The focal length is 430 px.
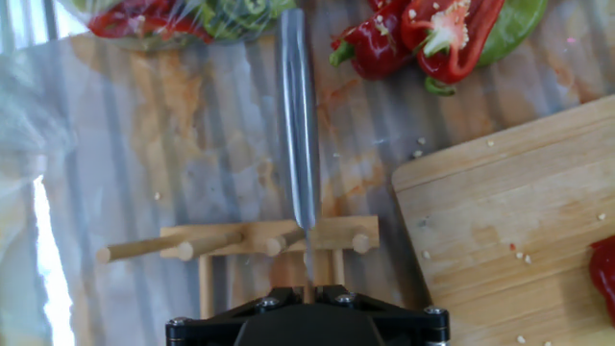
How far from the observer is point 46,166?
35.0cm

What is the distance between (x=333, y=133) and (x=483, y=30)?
120 mm

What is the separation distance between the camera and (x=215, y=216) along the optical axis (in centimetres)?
32.9

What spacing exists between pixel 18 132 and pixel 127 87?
87mm

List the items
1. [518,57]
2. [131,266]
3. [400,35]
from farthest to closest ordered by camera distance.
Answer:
[131,266] → [518,57] → [400,35]

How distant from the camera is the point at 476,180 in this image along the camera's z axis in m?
0.292

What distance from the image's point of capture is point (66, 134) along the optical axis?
1.148 ft

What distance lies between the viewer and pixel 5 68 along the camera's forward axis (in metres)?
0.362

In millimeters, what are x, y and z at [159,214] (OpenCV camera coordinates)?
(-117, 27, 335)

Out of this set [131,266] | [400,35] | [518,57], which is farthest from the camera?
[131,266]

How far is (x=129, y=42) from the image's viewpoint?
12.59 inches

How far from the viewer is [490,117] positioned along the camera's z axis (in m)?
0.311

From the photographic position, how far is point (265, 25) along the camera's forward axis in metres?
0.323

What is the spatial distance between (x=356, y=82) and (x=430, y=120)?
0.062 m

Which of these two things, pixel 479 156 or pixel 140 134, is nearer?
pixel 479 156

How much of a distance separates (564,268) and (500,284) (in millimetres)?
42

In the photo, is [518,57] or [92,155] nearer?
[518,57]

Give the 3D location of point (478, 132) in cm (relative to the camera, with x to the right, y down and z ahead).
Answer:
(11.9, -3.4, 31.1)

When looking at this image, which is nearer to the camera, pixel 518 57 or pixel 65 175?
pixel 518 57

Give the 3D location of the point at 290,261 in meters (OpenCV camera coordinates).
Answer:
(-0.015, 0.061, 0.318)

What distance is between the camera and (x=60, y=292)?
33.9 cm

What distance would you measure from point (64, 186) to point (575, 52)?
39.6cm

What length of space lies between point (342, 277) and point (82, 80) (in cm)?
26.0
